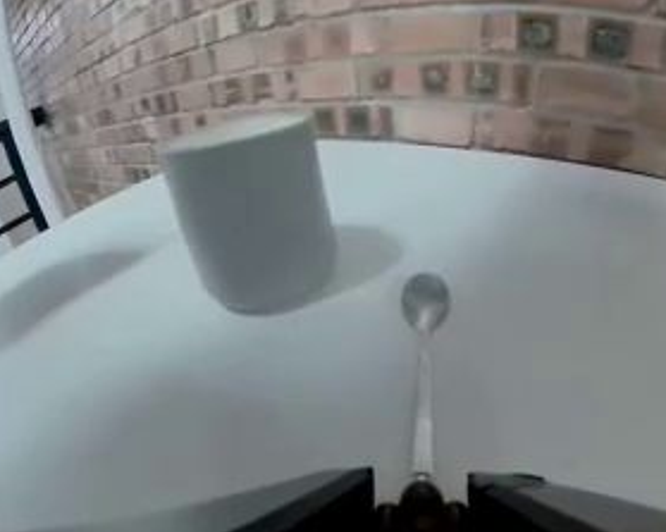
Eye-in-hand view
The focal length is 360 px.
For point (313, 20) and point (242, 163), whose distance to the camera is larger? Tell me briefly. Point (313, 20), it's more distant.
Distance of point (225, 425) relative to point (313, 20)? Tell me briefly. Close to 55.2 cm.
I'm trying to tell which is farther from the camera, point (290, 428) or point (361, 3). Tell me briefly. Point (361, 3) is the more distant one.
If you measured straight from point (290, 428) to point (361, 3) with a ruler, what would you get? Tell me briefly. That's roughly 51.8 cm.
